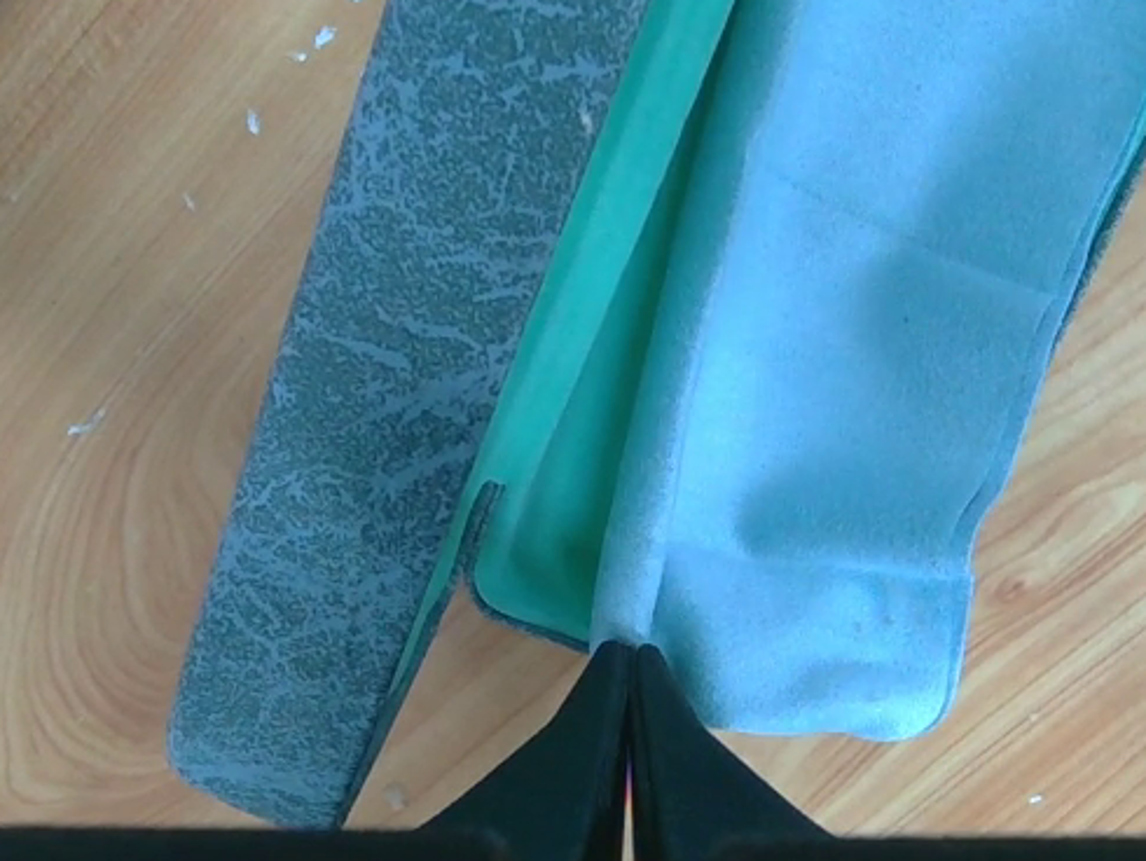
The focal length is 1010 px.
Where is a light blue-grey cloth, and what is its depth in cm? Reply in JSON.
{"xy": [922, 141], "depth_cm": 14.4}
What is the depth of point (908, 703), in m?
0.165
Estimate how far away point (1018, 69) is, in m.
0.142
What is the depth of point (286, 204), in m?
0.148
